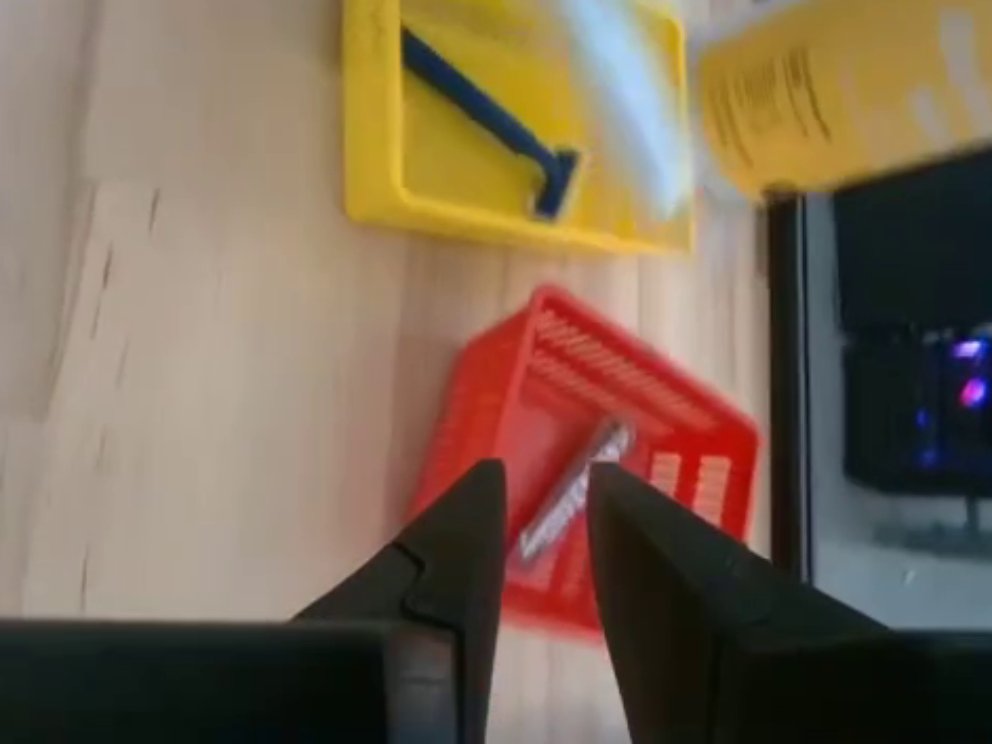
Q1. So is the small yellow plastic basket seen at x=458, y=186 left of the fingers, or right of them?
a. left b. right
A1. a

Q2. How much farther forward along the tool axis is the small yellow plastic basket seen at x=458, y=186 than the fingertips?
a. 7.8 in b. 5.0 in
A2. a

